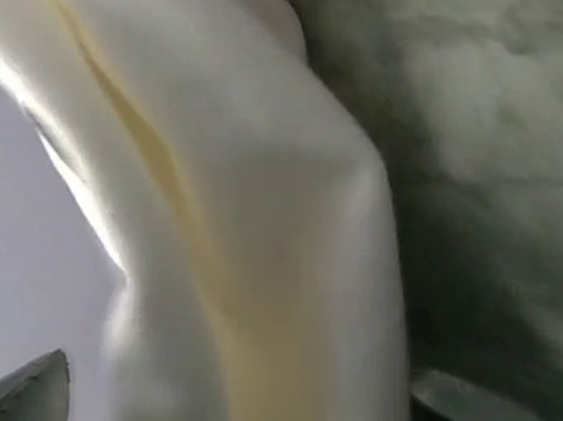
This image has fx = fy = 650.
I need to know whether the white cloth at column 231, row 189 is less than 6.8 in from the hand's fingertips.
Yep
